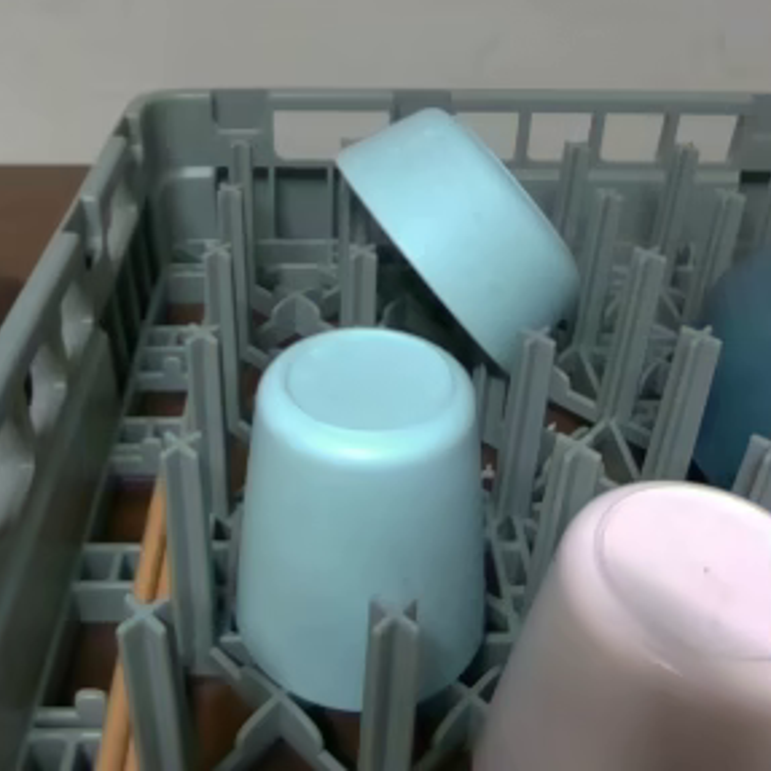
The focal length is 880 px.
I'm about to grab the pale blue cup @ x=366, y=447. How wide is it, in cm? It's about 6.1 cm across.
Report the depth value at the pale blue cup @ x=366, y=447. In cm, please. The camera is 20.4 cm from the pale blue cup @ x=366, y=447.
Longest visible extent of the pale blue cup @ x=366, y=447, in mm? Approximately 102 mm.
